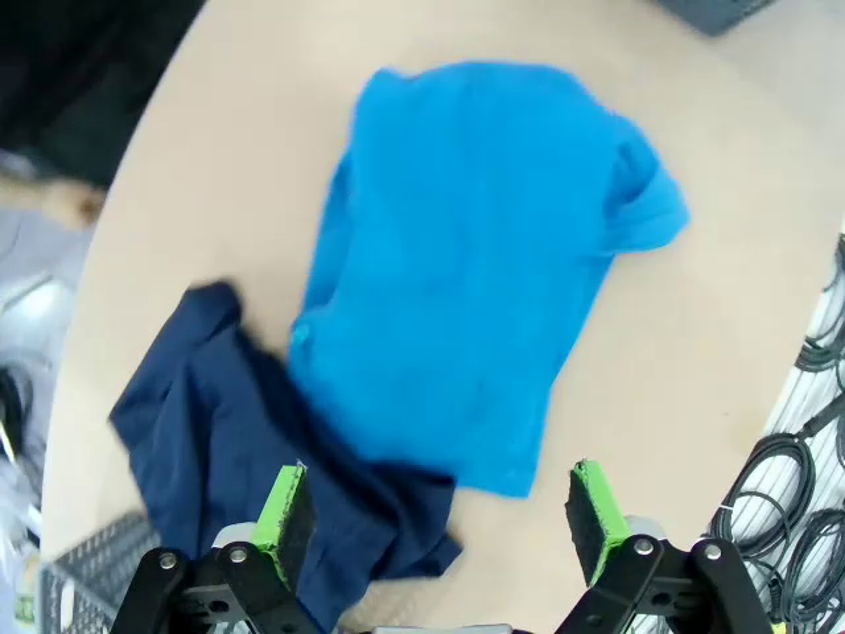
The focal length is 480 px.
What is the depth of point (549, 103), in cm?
26.3
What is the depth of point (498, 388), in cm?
31.6
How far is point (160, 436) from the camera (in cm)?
31.0
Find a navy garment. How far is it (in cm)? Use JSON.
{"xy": [209, 416], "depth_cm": 31.2}
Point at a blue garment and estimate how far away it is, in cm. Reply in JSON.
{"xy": [489, 194], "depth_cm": 27.3}
